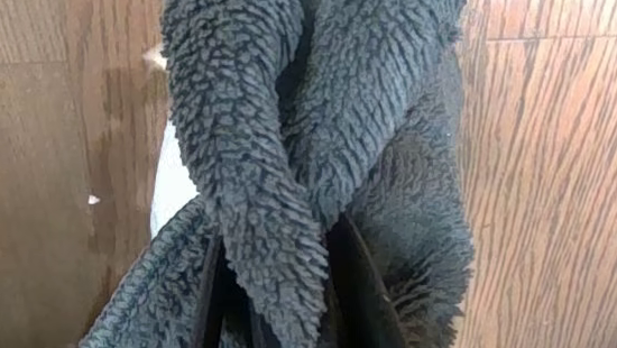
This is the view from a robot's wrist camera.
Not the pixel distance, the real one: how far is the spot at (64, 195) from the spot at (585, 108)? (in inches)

13.9

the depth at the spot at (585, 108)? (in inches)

19.8

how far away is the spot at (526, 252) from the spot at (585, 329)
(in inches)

3.7

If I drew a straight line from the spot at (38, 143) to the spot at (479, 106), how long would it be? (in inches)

11.4

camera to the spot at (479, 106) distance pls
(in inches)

19.4

